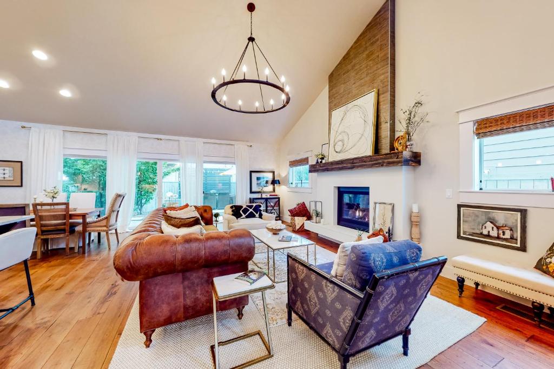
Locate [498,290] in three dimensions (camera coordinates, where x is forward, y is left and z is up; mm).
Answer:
(2426, -2466, -1183)

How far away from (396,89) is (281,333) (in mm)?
3788

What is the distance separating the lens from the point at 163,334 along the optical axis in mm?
1786

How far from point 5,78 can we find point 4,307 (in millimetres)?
3958

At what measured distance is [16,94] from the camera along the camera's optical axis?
161 inches

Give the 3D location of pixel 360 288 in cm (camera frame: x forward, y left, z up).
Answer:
(127, -49, -61)

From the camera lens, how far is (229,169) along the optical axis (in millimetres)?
6938

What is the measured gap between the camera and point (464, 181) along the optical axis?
2.73 metres

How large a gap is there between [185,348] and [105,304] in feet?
4.10

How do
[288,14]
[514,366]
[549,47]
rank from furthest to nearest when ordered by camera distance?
[288,14] → [549,47] → [514,366]

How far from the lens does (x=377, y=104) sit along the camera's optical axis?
3.67 meters

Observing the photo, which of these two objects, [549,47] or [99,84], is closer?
[549,47]

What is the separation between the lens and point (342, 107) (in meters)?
4.41

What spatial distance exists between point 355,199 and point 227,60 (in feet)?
11.9

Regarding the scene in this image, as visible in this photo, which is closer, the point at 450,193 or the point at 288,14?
the point at 450,193

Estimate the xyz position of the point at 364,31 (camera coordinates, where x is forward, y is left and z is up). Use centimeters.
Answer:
(392, -157, 277)

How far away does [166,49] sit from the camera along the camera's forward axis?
12.3 ft

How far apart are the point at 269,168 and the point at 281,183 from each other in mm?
680

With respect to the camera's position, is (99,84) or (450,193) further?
(99,84)

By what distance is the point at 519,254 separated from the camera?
2312 mm

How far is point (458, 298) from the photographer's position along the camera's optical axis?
2.36 metres

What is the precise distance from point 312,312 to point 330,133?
3.81m

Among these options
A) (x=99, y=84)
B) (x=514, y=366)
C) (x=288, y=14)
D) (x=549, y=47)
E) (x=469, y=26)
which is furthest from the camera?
(x=99, y=84)
